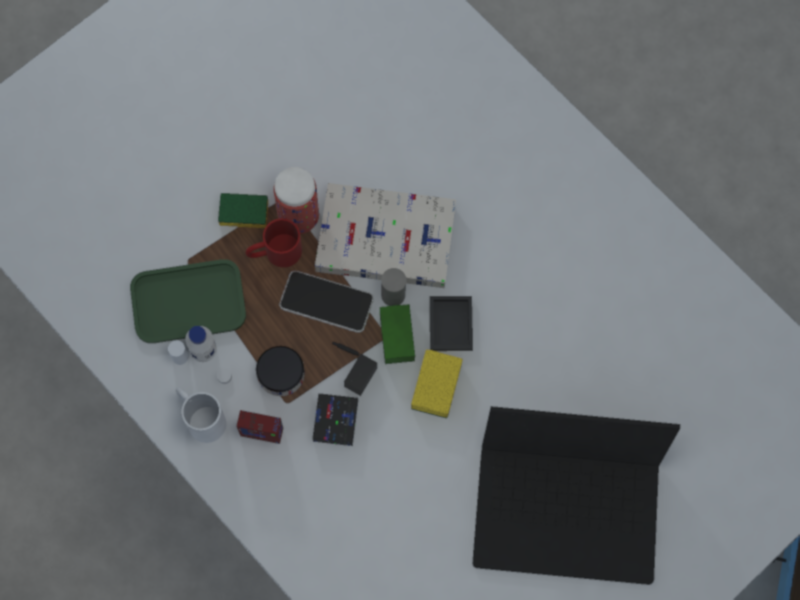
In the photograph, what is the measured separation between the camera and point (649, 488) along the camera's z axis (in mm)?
2605

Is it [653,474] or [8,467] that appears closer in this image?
[653,474]

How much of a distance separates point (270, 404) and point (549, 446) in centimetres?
49.4

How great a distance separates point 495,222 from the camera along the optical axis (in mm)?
2761

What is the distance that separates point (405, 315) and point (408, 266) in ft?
0.31

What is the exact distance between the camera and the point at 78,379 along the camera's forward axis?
11.360ft

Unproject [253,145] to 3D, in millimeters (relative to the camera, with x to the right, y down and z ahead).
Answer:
(-273, -287, 2800)

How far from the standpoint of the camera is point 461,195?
277.6 centimetres

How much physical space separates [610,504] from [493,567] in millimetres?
231

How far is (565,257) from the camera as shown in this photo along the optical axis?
2743 mm

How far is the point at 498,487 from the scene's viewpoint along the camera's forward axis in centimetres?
260.2

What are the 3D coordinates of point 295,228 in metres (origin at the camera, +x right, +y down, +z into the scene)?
(-0.186, -0.127, 2.677)

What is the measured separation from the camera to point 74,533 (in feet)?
11.01

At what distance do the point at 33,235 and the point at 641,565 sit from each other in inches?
48.52

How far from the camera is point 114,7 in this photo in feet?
9.45

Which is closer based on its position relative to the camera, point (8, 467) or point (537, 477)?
point (537, 477)
